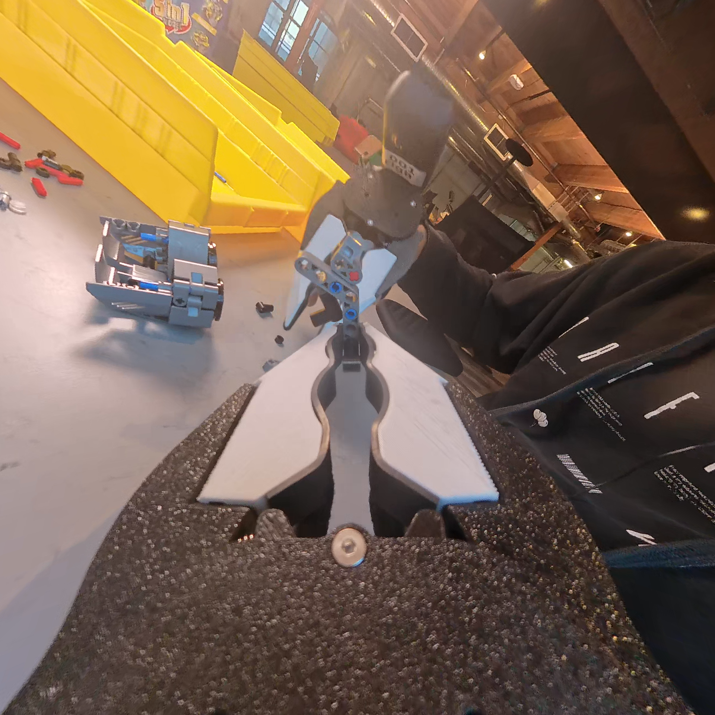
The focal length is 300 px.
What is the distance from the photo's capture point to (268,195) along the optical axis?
0.430 m

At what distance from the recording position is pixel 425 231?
1.111ft

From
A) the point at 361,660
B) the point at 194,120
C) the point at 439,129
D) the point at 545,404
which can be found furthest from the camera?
the point at 545,404

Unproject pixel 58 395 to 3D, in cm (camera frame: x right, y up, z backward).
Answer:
(-13.8, -1.8, -13.9)

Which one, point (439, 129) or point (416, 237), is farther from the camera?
point (416, 237)

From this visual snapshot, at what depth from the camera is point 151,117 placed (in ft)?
0.783

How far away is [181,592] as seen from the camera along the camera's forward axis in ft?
0.153

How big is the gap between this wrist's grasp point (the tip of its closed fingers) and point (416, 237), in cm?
15.2

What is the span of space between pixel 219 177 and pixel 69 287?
331mm

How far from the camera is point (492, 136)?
191.08 inches

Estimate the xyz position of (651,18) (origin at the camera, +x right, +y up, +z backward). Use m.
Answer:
(2.477, 2.853, -2.527)

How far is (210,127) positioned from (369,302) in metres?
0.177

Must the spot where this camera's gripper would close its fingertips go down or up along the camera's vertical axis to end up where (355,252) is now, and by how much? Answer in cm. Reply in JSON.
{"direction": "up", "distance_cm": 3.1}

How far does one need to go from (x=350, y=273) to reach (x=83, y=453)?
140mm

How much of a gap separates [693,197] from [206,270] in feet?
17.055

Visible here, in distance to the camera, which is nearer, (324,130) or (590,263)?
(590,263)

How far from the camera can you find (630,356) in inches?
10.07

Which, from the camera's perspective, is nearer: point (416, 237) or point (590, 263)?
point (416, 237)

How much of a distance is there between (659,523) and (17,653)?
0.988 ft

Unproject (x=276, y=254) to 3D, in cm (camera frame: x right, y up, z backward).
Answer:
(-10.5, 13.4, -39.0)

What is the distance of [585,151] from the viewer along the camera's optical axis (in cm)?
448.6

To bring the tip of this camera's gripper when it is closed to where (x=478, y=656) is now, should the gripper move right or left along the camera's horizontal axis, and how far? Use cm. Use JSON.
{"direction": "right", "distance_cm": 1.6}

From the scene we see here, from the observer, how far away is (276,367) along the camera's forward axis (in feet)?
0.340

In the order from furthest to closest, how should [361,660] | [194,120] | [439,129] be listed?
[194,120] → [439,129] → [361,660]

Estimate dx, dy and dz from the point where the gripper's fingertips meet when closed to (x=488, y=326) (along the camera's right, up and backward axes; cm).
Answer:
(18.4, 2.9, -27.1)

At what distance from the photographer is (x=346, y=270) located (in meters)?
0.129

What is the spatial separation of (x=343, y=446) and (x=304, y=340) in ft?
0.380
